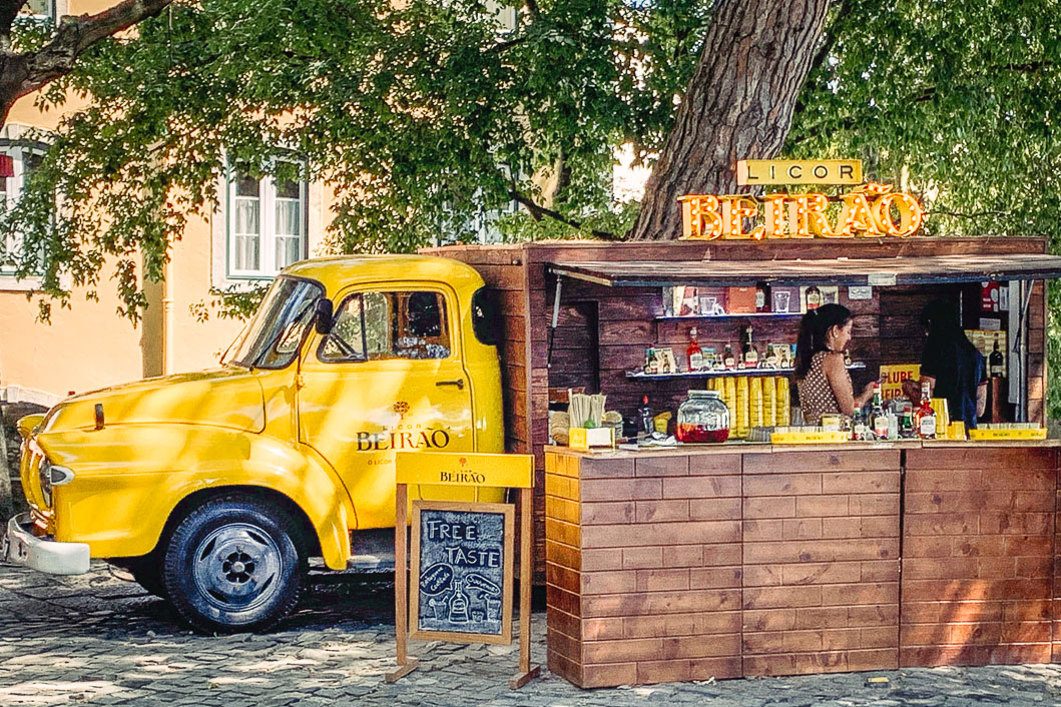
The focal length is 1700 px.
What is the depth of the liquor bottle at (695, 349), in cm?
1245.3
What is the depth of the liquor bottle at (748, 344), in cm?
1254.7
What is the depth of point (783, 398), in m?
12.648
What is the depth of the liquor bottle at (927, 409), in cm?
985.9
